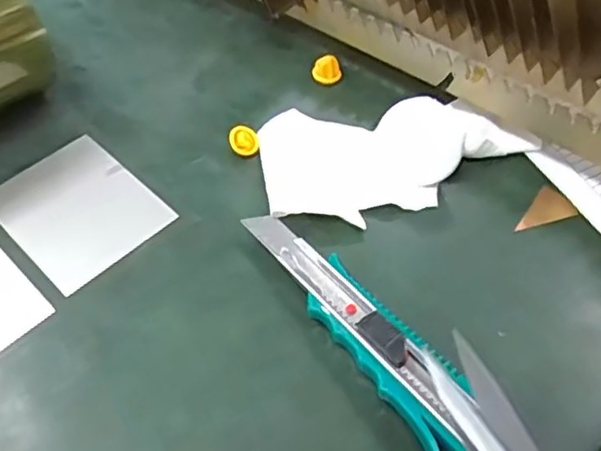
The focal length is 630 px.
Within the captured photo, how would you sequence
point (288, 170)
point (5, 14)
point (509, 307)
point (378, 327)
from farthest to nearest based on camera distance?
1. point (5, 14)
2. point (288, 170)
3. point (509, 307)
4. point (378, 327)

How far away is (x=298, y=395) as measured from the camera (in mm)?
315

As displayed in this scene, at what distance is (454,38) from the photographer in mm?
427

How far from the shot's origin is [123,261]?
359mm

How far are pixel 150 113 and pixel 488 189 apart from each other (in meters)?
0.23

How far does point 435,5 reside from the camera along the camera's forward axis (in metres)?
0.42

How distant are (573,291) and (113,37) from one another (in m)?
0.37

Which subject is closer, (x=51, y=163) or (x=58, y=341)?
(x=58, y=341)

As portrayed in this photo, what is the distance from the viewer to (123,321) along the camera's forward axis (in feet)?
1.09

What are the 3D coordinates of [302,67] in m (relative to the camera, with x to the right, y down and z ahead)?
(0.002, -0.116, 0.464)

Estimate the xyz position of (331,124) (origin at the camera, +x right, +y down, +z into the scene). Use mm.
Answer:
(21, -67, 420)

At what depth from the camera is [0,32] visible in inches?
17.25

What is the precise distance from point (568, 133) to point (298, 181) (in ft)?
0.55

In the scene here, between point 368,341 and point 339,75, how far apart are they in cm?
21.9

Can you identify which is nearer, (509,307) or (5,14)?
(509,307)

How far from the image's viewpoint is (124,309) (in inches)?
13.29

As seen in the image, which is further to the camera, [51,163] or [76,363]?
[51,163]

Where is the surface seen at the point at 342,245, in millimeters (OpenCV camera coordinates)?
(25, 12, 368)

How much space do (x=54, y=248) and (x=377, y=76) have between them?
0.25m

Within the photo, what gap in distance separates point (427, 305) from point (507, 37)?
0.596 ft

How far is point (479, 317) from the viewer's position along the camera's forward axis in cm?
34.8

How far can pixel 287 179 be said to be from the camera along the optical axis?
39.3cm

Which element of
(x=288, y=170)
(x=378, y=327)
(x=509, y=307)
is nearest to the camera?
(x=378, y=327)
